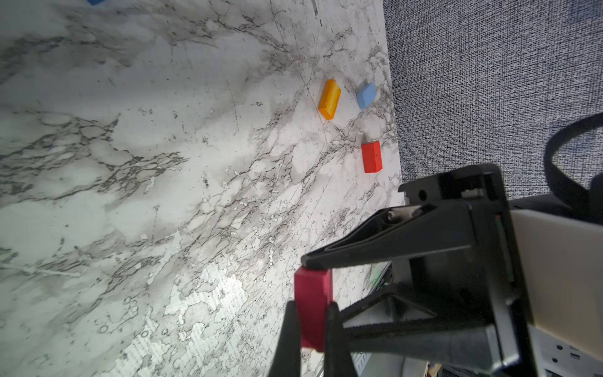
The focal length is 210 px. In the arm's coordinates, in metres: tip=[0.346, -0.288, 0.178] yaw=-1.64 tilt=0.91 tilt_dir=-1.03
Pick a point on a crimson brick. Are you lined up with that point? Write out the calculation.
Crimson brick: pixel (313, 303)
Going straight down, the gripper lands at: (184, 249)
Error right in the image ~ 0.000 m
Error up in the image ~ 0.006 m (measured parallel to the ground, though from here the point appears below the landing spot)
Image right, in the arm's axes = (cos(yaw), sin(yaw)) = (cos(-1.64), sin(-1.64)) = (-0.069, -0.998)
Image up, in the arm's axes = (-sin(yaw), cos(yaw)) = (0.998, -0.069)
Move = error right * image right + error up * image up = 0.000 * (-0.069, -0.998) + 0.006 * (0.998, -0.069) = (0.006, 0.000) m
Target = tip + move = (0.346, -0.288) + (0.006, 0.000) = (0.352, -0.288) m
Distance to move = sqrt(0.006**2 + 0.000**2) = 0.006 m
Lined up (within 0.02 m)? 0.006 < 0.02, so yes
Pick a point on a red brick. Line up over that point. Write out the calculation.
Red brick: pixel (371, 156)
Going straight down, the gripper lands at: (184, 249)
Error right in the image ~ 0.350 m
Error up in the image ~ 0.129 m
Image right, in the arm's axes = (cos(yaw), sin(yaw)) = (cos(-1.64), sin(-1.64)) = (-0.069, -0.998)
Image up, in the arm's axes = (-sin(yaw), cos(yaw)) = (0.998, -0.069)
Move = error right * image right + error up * image up = 0.350 * (-0.069, -0.998) + 0.129 * (0.998, -0.069) = (0.105, -0.358) m
Target = tip + move = (0.346, -0.288) + (0.105, -0.358) = (0.451, -0.646) m
Distance to move = sqrt(0.105**2 + (-0.358)**2) = 0.373 m
Lined up to begin with (within 0.02 m)? 0.373 >= 0.02, so no
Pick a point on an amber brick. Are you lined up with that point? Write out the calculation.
Amber brick: pixel (330, 98)
Going straight down, the gripper lands at: (184, 249)
Error right in the image ~ 0.213 m
Error up in the image ~ 0.202 m
Image right, in the arm's axes = (cos(yaw), sin(yaw)) = (cos(-1.64), sin(-1.64)) = (-0.069, -0.998)
Image up, in the arm's axes = (-sin(yaw), cos(yaw)) = (0.998, -0.069)
Move = error right * image right + error up * image up = 0.213 * (-0.069, -0.998) + 0.202 * (0.998, -0.069) = (0.187, -0.227) m
Target = tip + move = (0.346, -0.288) + (0.187, -0.227) = (0.533, -0.515) m
Distance to move = sqrt(0.187**2 + (-0.227)**2) = 0.294 m
Lined up (within 0.02 m)? 0.294 >= 0.02, so no
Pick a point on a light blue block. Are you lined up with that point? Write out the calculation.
Light blue block: pixel (366, 95)
Going straight down, the gripper lands at: (184, 249)
Error right in the image ~ 0.335 m
Error up in the image ~ 0.247 m
Image right, in the arm's axes = (cos(yaw), sin(yaw)) = (cos(-1.64), sin(-1.64)) = (-0.069, -0.998)
Image up, in the arm's axes = (-sin(yaw), cos(yaw)) = (0.998, -0.069)
Move = error right * image right + error up * image up = 0.335 * (-0.069, -0.998) + 0.247 * (0.998, -0.069) = (0.223, -0.351) m
Target = tip + move = (0.346, -0.288) + (0.223, -0.351) = (0.569, -0.639) m
Distance to move = sqrt(0.223**2 + (-0.351)**2) = 0.416 m
Lined up (within 0.02 m)? 0.416 >= 0.02, so no
